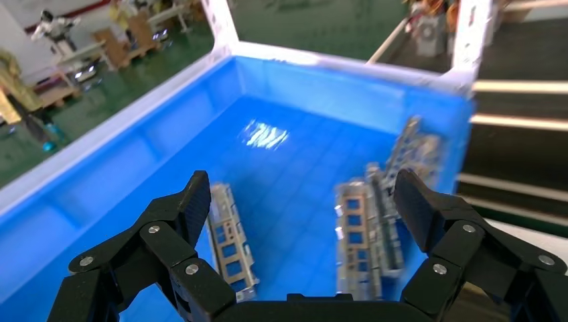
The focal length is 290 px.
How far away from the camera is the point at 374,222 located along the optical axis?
0.284 meters

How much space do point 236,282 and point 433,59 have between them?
52.46 inches

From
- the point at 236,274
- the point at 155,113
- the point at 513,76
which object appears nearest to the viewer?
the point at 236,274

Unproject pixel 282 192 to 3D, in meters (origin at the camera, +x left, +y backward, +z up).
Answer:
(0.002, -0.353, -0.033)

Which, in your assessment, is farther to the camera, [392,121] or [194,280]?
[392,121]

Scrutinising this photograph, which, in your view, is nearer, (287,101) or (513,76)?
(287,101)

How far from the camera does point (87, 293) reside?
78 millimetres

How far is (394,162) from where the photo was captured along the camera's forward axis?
0.325m

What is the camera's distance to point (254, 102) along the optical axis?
496 mm

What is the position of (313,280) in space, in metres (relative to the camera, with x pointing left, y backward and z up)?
(-0.027, -0.275, -0.109)

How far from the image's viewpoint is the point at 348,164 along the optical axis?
37.3 centimetres

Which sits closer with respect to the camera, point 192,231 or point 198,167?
point 192,231

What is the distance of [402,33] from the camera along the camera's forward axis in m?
1.488

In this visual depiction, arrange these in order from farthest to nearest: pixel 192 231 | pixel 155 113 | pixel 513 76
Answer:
1. pixel 513 76
2. pixel 155 113
3. pixel 192 231

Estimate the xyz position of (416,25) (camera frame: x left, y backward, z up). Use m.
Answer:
(-0.568, -1.243, 0.596)

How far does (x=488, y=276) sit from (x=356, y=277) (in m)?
0.175

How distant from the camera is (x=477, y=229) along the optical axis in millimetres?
101

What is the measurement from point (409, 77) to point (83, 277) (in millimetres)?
493

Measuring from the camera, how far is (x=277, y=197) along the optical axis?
348 mm

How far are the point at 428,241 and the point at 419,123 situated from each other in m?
0.281

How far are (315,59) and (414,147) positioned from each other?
11.52 inches

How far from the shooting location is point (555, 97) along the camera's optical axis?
863 mm

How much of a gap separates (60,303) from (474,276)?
5.08 inches
